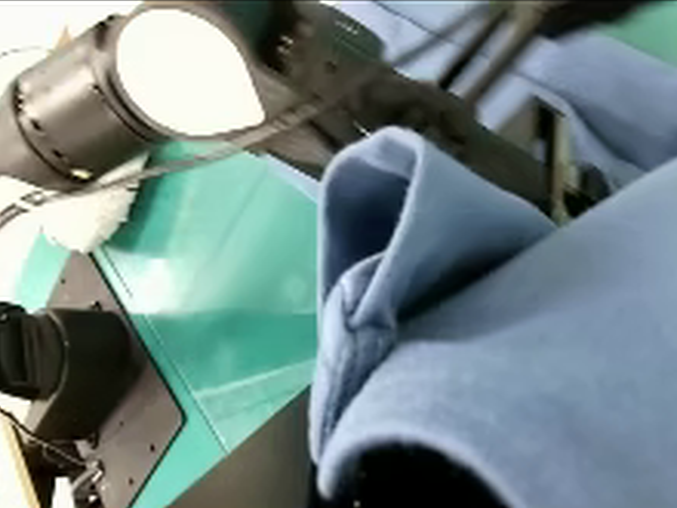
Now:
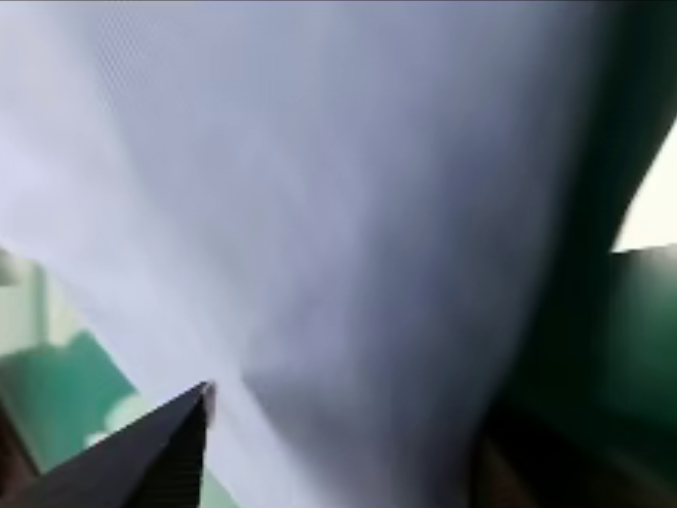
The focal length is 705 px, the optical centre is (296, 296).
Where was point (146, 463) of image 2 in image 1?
on the gripper
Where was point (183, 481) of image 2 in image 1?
on the gripper
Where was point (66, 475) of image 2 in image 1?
on the gripper
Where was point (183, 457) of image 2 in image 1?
on the gripper
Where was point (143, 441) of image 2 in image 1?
on the gripper
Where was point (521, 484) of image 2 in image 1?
on the gripper
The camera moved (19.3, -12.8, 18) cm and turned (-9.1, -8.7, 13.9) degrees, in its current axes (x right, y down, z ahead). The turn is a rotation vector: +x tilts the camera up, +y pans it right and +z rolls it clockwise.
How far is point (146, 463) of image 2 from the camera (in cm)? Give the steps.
In image 1: it moves with the camera, so can't triangulate
Depth ≈ 12.5 cm
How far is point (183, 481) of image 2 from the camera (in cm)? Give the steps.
In image 1: it moves with the camera, so can't triangulate
Depth ≈ 14.6 cm
